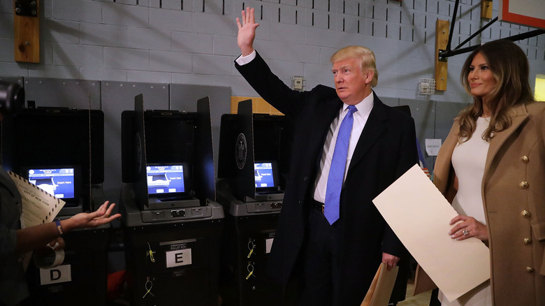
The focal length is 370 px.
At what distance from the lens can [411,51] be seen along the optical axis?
175 inches

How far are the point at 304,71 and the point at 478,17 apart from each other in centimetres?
265

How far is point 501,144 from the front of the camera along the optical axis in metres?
1.40

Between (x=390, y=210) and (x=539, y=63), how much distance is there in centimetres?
513

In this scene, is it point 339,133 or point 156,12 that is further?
point 156,12

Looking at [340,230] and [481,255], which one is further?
[340,230]

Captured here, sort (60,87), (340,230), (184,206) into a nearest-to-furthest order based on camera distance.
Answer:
1. (340,230)
2. (184,206)
3. (60,87)

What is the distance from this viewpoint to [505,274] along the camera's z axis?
4.58ft

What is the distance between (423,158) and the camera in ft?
13.7

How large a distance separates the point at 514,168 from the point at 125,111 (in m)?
2.52

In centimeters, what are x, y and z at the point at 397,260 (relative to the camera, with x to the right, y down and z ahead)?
(58, 51, 175)

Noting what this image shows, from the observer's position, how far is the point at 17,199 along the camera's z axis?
1181 millimetres

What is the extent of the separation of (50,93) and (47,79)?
0.12m

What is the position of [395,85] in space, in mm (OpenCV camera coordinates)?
(1451, -793, 4395)

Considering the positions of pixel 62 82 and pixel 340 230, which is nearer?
pixel 340 230

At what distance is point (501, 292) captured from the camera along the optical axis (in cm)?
141

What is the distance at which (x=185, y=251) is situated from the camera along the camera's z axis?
8.27 feet

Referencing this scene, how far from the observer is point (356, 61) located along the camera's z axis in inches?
71.6

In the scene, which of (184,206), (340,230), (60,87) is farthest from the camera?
(60,87)

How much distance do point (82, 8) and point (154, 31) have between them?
573 mm

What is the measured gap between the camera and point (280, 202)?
2791 millimetres

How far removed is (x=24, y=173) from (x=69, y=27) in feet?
4.28

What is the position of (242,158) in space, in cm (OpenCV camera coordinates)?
(-23, 5, 284)
